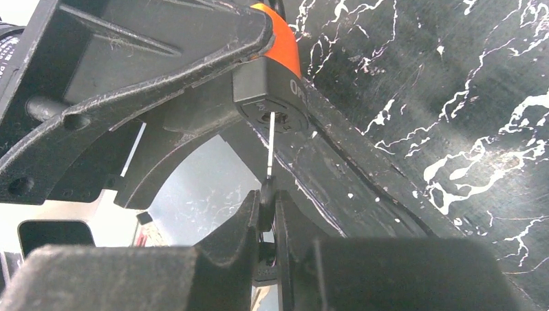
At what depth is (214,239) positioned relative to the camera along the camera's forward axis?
8.3 centimetres

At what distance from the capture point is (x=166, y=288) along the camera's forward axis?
30 mm

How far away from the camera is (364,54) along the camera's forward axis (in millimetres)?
270

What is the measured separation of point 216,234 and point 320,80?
0.250 m

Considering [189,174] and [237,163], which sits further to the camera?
[189,174]

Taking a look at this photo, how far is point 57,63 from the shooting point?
116 mm

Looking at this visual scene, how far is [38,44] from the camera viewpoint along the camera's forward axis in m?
0.108

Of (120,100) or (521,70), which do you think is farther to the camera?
(521,70)

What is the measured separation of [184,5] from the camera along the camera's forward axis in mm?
116

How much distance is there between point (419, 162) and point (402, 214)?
2.30 inches

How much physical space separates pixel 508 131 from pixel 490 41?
6.5cm

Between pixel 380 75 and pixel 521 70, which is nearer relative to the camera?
pixel 521 70

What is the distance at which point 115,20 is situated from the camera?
0.121 meters

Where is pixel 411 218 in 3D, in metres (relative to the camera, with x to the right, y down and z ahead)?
(0.130, 0.060, 0.284)

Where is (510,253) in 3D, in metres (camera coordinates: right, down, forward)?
(0.183, 0.076, 0.230)

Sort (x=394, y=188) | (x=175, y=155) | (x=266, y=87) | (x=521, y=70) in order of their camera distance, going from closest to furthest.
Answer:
(x=266, y=87) < (x=175, y=155) < (x=521, y=70) < (x=394, y=188)

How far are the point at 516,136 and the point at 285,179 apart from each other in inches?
9.13

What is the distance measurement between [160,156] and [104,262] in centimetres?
14.2

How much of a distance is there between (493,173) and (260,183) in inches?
10.33

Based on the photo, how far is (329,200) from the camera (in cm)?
33.9

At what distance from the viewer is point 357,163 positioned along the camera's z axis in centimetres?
30.7

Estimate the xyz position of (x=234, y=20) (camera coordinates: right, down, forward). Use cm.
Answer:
(-1.5, -4.9, 10.9)

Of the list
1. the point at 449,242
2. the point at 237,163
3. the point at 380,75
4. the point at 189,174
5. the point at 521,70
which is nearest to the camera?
the point at 449,242
